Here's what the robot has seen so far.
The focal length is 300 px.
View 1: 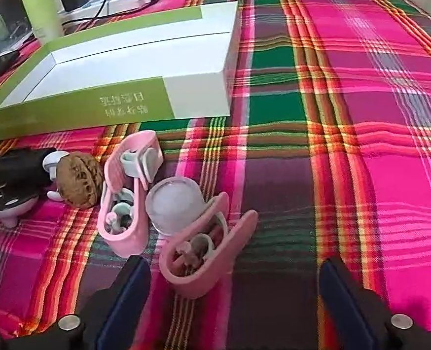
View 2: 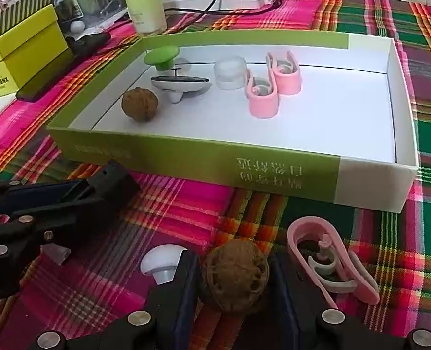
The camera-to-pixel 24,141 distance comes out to 274 mm.
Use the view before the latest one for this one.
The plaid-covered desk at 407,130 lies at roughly 164 mm from the camera.
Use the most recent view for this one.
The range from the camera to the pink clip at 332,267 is 115 mm.
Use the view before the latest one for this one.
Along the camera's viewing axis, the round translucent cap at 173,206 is 137 mm out.
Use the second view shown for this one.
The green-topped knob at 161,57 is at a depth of 248 mm.
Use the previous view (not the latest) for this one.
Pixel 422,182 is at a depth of 136 mm.
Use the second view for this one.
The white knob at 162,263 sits 126 mm from the camera.
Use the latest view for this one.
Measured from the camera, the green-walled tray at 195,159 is 166 mm away.
